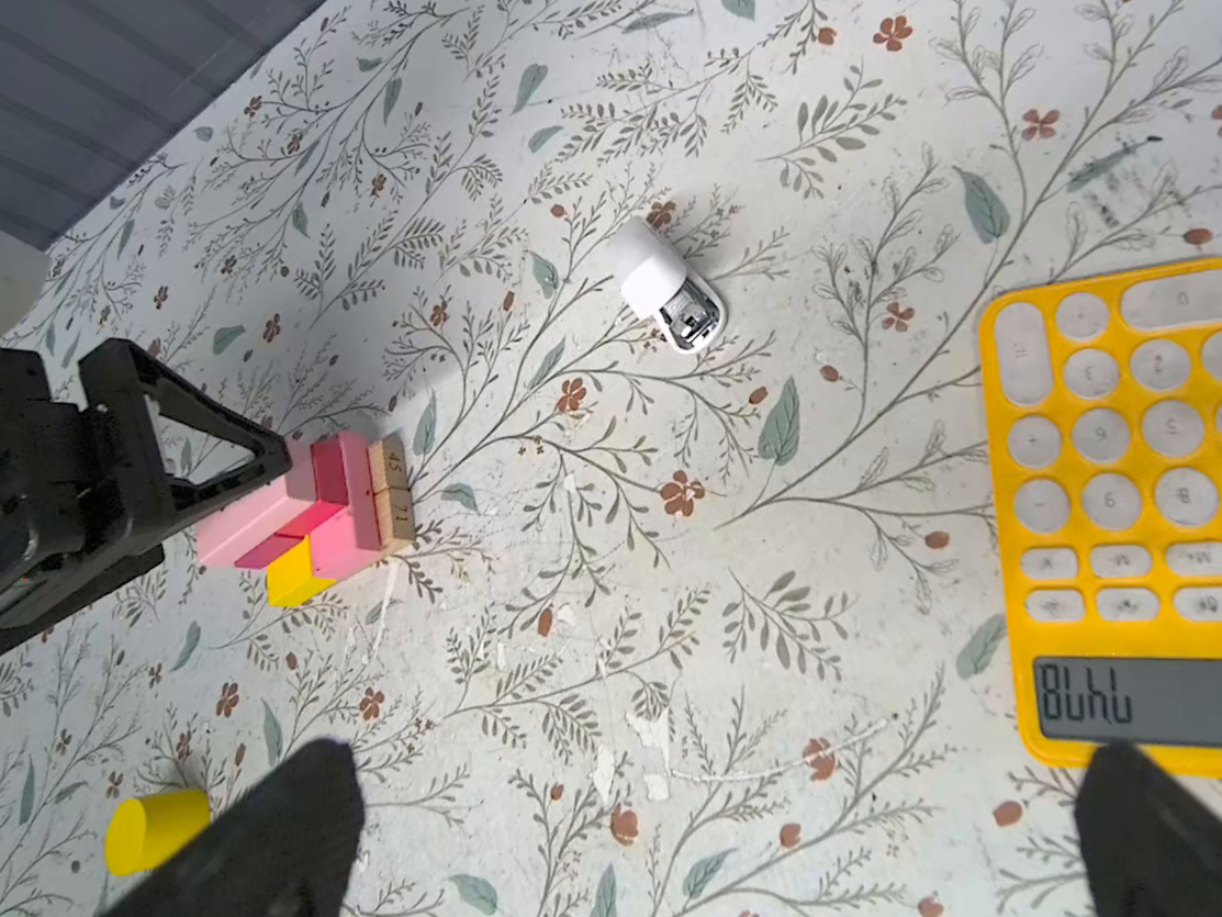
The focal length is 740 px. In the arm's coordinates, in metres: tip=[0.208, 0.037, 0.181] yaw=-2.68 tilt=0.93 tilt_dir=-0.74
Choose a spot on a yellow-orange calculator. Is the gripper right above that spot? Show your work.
Yellow-orange calculator: pixel (1177, 515)
Where the gripper would land: (947, 711)
Offset right in the picture: about 0.074 m
Offset up in the picture: about 0.050 m
Picture right, in the arm's axes = (cos(yaw), sin(yaw)) = (cos(-2.68), sin(-2.68)) = (-0.895, -0.445)
Picture up, in the arm's axes = (-sin(yaw), cos(yaw)) = (0.445, -0.895)
Move = offset right * picture right + offset up * picture up = 0.074 * (-0.895, -0.445) + 0.050 * (0.445, -0.895) = (-0.044, -0.078) m
Goal = tip + move = (0.208, 0.037) + (-0.044, -0.078) = (0.164, -0.041) m
Distance to move = sqrt((-0.044)^2 + (-0.078)^2) = 0.090 m
Lined up (within 0.02 m)? 0.090 >= 0.02, so no
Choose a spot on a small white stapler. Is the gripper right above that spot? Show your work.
Small white stapler: pixel (672, 290)
Where the gripper would land: (947, 711)
Offset right in the picture: about -0.080 m
Offset up in the picture: about 0.142 m
Picture right, in the arm's axes = (cos(yaw), sin(yaw)) = (cos(-2.68), sin(-2.68)) = (-0.895, -0.445)
Picture up, in the arm's axes = (-sin(yaw), cos(yaw)) = (0.445, -0.895)
Move = offset right * picture right + offset up * picture up = -0.080 * (-0.895, -0.445) + 0.142 * (0.445, -0.895) = (0.135, -0.091) m
Goal = tip + move = (0.208, 0.037) + (0.135, -0.091) = (0.343, -0.054) m
Distance to move = sqrt(0.135^2 + (-0.091)^2) = 0.163 m
Lined up (within 0.02 m)? 0.163 >= 0.02, so no
